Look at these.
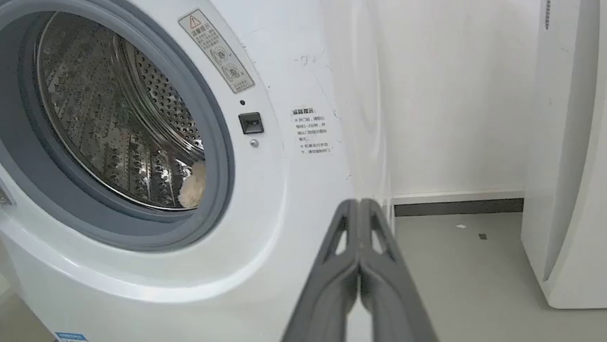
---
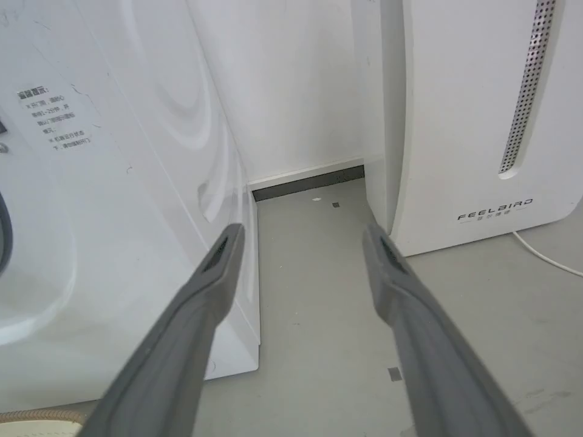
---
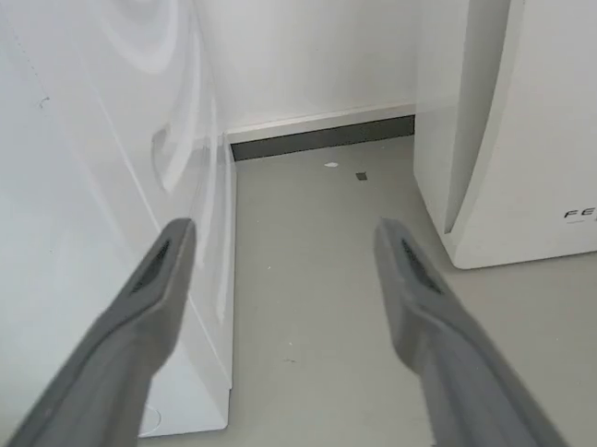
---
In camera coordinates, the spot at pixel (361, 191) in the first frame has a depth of 39 centimetres.
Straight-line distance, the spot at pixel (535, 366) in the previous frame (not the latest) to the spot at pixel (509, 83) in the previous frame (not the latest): 41 centimetres.
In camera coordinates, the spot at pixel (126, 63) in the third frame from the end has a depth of 68 centimetres.
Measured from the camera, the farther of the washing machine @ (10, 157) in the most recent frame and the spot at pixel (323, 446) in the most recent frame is the spot at pixel (323, 446) in the most recent frame.
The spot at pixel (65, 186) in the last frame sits 24 centimetres from the camera.
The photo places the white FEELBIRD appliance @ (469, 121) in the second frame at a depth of 42 centimetres.
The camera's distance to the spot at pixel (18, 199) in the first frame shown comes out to 53 centimetres.
